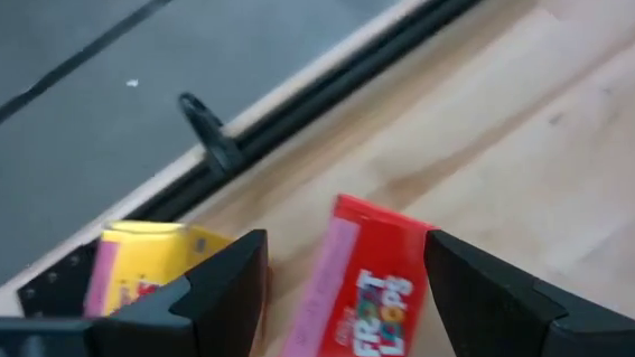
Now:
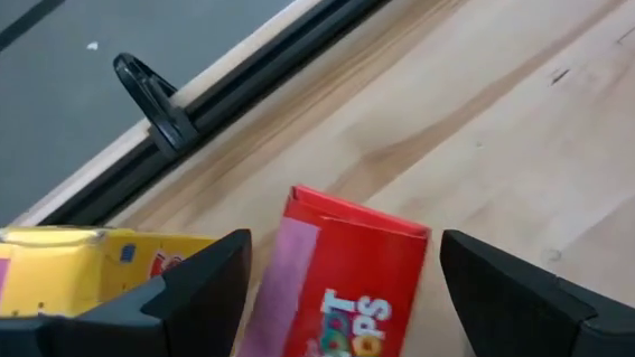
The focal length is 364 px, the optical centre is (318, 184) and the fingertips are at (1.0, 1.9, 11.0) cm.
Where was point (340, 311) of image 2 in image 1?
[373, 287]
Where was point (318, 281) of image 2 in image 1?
[357, 264]
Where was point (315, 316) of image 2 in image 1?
[352, 289]
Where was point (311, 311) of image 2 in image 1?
[350, 286]
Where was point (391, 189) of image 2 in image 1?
[409, 211]
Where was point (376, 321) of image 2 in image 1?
[400, 296]
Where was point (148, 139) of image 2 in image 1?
[202, 162]
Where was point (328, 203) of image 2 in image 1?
[366, 207]
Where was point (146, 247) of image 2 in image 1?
[211, 242]
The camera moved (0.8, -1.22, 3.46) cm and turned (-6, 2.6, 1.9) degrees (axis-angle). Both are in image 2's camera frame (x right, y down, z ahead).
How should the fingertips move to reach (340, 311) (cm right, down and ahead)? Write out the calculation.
Match in image 1: (373, 287)
Lens distortion: small
Corrected for the turn = (373, 287) rotated by (6, -2.6, -1.9) degrees = (358, 245)
Disparity in y = 245 - 311 = -66 px
Pixels from centre = 245 - 184 = 61 px
Depth = (focal length * move down - pixels from centre * move ahead) / disparity = (364 * (-1.22) - 61 * 3.46) / (-66) = (-444.08 - 211.06) / (-66) = -655.14 / (-66) = 9.9 cm
Right of the camera = (x - centre x) * depth / focal length = (340 - 318) * 9.9 / 364 = 0.6 cm
Down from the camera = (y - centre y) * depth / focal length = (311 - 184) * 9.9 / 364 = 3.5 cm
Offset = (right, down, depth) - fingertips = (0.6, 3.5, 9.9) - (1.0, 1.9, 11.0) = (-0.4, 1.6, -1.1) cm
Between the fingers? maybe
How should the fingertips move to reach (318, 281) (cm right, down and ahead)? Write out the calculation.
Match in image 1: (357, 264)
Lens distortion: small
Corrected for the turn = (357, 264) rotated by (6, -2.6, -1.9) degrees = (342, 224)
Disparity in y = 224 - 281 = -57 px
Pixels from centre = 224 - 184 = 40 px
Depth = (focal length * move down - pixels from centre * move ahead) / disparity = (364 * (-1.22) - 40 * 3.46) / (-57) = (-444.08 - 138.4) / (-57) = -582.48 / (-57) = 10.2 cm
Right of the camera = (x - centre x) * depth / focal length = (318 - 318) * 10.2 / 364 = 0.0 cm
Down from the camera = (y - centre y) * depth / focal length = (281 - 184) * 10.2 / 364 = 2.7 cm
Offset = (right, down, depth) - fingertips = (0.0, 2.7, 10.2) - (1.0, 1.9, 11.0) = (-1.0, 0.8, -0.8) cm
Between the fingers? yes
